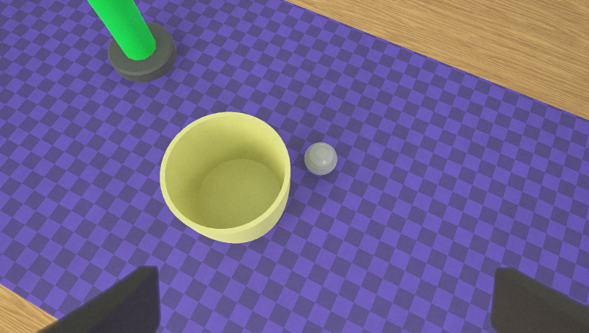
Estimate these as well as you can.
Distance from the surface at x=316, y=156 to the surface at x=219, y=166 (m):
0.125m
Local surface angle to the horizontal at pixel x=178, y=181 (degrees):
87°
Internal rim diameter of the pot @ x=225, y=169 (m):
0.115m
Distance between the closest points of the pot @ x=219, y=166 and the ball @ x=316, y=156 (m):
0.030m
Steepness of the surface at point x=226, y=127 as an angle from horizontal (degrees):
89°
